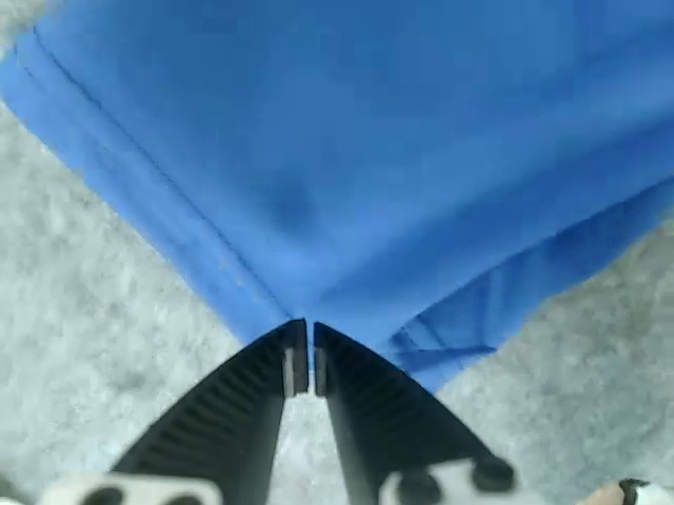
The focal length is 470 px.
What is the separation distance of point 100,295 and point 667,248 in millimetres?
193

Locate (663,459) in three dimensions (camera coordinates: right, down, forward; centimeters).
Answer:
(14.1, 8.8, 20.3)

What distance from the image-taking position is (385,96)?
0.450ft

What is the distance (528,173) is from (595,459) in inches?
5.28

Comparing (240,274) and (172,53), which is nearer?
(172,53)

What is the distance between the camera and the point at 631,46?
134 mm

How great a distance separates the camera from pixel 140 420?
0.184 meters

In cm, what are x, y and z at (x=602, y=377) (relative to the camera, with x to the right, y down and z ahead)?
(10.4, 4.8, 18.5)

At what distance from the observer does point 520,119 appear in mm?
141

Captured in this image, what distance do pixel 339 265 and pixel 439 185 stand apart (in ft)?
0.135

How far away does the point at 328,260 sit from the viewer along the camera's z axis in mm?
158

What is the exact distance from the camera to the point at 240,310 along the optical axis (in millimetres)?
166

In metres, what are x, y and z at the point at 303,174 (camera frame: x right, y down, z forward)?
(-0.010, -0.024, 0.146)

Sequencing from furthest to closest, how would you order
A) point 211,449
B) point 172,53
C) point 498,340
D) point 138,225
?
point 498,340
point 138,225
point 172,53
point 211,449

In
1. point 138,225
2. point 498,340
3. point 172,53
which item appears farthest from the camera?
point 498,340

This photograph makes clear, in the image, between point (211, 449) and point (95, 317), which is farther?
point (95, 317)

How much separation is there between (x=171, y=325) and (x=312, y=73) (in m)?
0.097

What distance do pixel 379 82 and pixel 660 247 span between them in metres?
0.113

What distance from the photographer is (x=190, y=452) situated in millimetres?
84

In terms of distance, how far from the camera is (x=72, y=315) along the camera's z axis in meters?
0.162

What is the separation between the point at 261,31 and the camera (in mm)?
129

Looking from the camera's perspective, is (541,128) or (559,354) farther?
(559,354)

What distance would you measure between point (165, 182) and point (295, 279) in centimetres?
5.1
